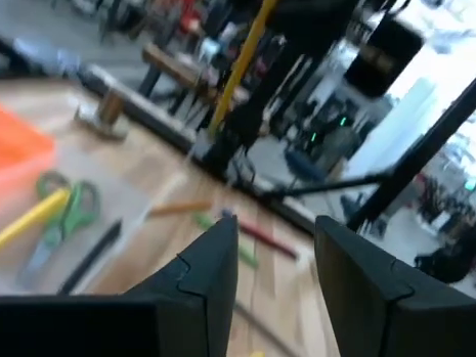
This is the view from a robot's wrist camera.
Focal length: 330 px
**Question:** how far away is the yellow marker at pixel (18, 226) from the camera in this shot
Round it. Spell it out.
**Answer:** twelve inches

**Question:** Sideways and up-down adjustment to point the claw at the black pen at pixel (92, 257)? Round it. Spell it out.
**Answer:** seven inches left and five inches down

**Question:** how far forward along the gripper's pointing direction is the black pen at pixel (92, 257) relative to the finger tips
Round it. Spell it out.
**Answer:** eight inches

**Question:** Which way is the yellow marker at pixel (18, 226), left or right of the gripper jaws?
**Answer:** left

